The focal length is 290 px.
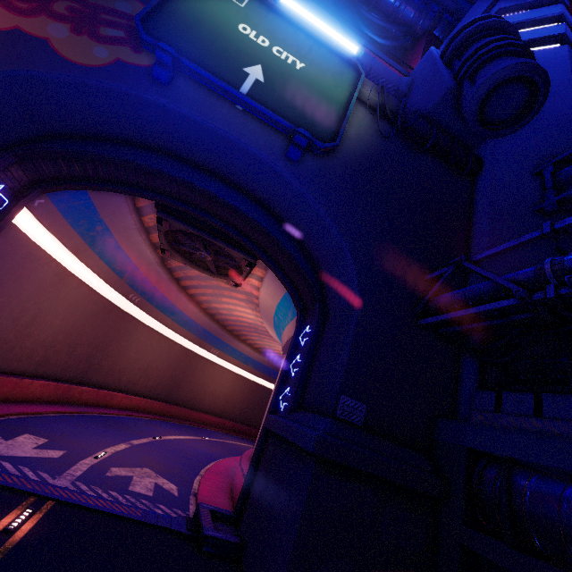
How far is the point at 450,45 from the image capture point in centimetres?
1491

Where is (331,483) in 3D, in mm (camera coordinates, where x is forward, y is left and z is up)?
(7418, -1171, -5111)

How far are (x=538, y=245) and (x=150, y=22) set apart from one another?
52.9 ft

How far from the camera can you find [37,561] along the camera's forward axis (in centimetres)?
595

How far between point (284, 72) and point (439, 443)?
46.5 feet

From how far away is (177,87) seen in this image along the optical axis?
387 inches

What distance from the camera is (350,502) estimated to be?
293 inches

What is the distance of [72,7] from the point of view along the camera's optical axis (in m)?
9.29

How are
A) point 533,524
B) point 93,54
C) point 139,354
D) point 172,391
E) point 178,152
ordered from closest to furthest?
point 533,524 → point 93,54 → point 178,152 → point 139,354 → point 172,391

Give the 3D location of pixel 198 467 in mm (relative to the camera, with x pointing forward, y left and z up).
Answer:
(17219, 5246, -10950)

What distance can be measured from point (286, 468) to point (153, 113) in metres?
12.5

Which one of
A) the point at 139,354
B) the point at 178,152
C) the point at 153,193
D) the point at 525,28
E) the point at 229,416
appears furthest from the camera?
the point at 229,416

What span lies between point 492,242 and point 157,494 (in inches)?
670

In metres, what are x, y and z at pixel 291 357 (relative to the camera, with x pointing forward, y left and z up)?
(13.35, -0.27, -3.36)

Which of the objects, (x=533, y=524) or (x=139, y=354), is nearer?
(x=533, y=524)

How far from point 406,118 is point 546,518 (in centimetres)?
1479

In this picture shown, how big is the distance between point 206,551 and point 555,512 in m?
9.06

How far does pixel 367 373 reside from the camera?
30.2ft

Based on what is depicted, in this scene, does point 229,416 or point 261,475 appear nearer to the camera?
point 261,475

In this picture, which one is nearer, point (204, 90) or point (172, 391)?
point (204, 90)

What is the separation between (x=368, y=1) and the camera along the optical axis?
30.7 metres

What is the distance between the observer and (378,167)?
40.1 feet

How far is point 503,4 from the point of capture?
2033 cm
